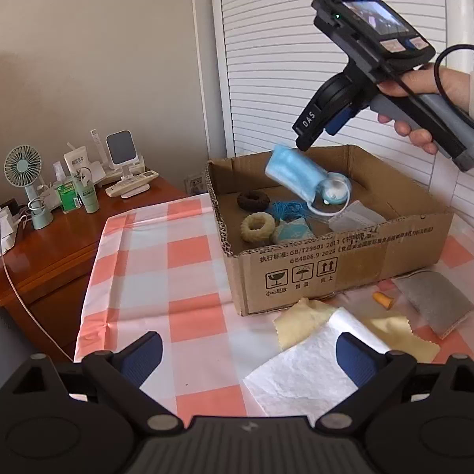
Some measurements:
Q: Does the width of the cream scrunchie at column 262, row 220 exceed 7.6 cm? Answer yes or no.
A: no
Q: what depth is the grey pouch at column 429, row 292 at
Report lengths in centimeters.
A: ~26.6 cm
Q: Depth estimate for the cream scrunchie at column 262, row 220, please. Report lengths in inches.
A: ~13.6 in
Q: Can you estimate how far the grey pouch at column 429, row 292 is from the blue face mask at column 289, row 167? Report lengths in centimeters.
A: ~23.2 cm
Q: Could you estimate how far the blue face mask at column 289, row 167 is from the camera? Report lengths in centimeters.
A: ~36.9 cm
